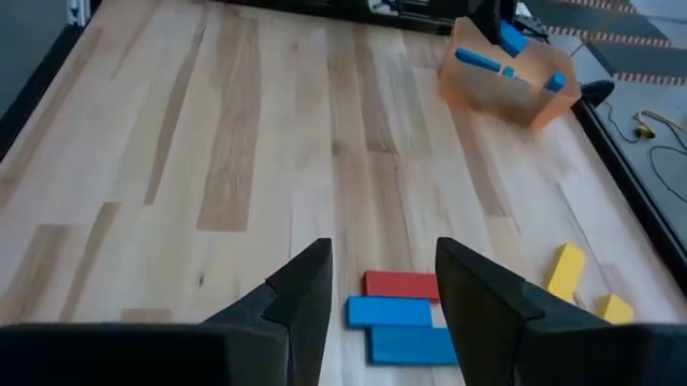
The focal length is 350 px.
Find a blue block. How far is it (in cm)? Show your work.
Pixel: (373, 311)
Endpoints: (348, 312), (430, 312)
Size in pixels = 430 - 348 = 82 px
Actual size ≈ 7.5 cm
Distance = focal length * actual size / size in pixels = 350 * 7.5 / 82 = 32.0 cm
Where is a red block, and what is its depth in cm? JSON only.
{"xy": [394, 284], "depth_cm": 32.2}
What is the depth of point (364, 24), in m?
0.594
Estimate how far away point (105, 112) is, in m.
0.383
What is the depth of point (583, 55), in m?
2.664
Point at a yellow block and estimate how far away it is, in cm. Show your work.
Pixel: (564, 279)
Endpoints: (554, 267), (580, 276)
Size in pixels = sqrt((580 - 554)^2 + (276 - 267)^2) = 28 px
Actual size ≈ 2.9 cm
Distance = focal length * actual size / size in pixels = 350 * 2.9 / 28 = 36.2 cm
